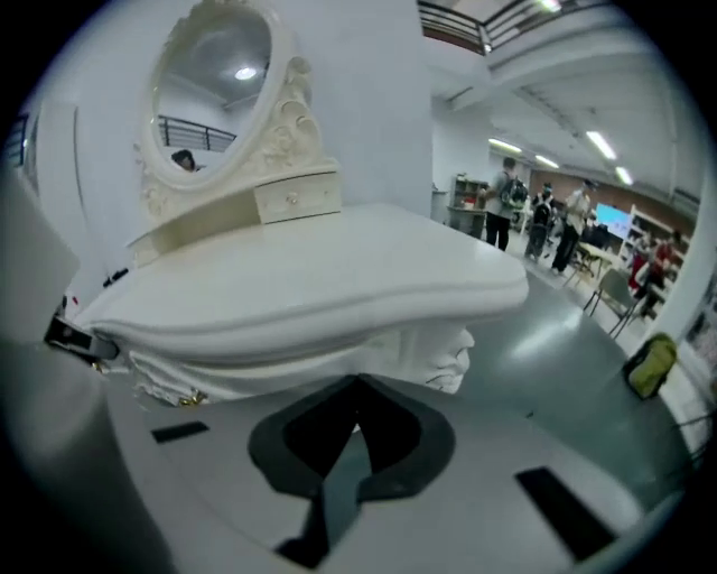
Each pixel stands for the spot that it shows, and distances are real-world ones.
Q1. The point at (355,340) and the point at (346,133): distance?
A1. 0.499 metres

Q2. hey which is further back, the point at (355,340) or the point at (346,133)
A2. The point at (346,133)

Q3. how far the point at (346,170) from the point at (289,281)
A3. 0.422 metres

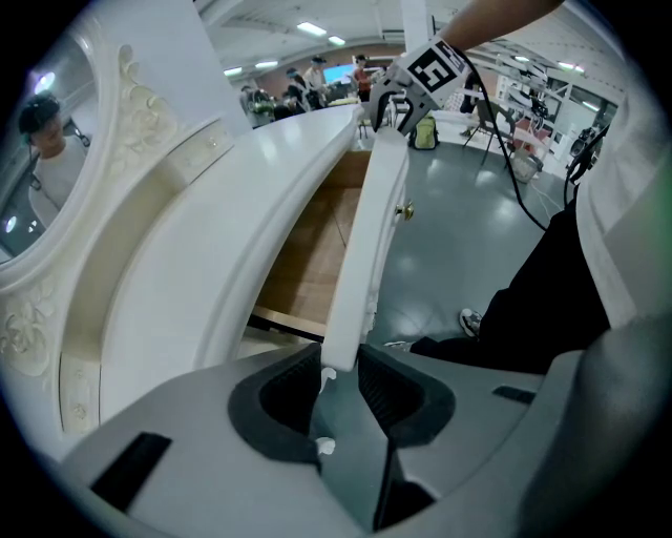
Q4. The point at (212,354) and the point at (225,303): distance?
A4. 0.032 metres

Q5. hey which is further back, the point at (212,354) or the point at (328,276)
A5. The point at (328,276)

Q6. how far the point at (361,372) from the point at (195,290)
A6. 0.126 metres

